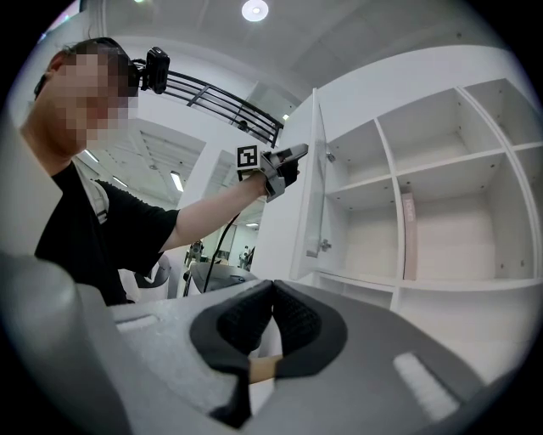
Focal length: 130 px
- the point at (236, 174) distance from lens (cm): 214
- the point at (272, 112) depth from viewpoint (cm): 339
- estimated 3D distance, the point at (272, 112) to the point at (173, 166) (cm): 329
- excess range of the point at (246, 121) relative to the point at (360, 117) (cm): 122
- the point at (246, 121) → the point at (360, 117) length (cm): 190
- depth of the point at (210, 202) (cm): 32
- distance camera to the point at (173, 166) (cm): 247
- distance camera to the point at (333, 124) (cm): 95
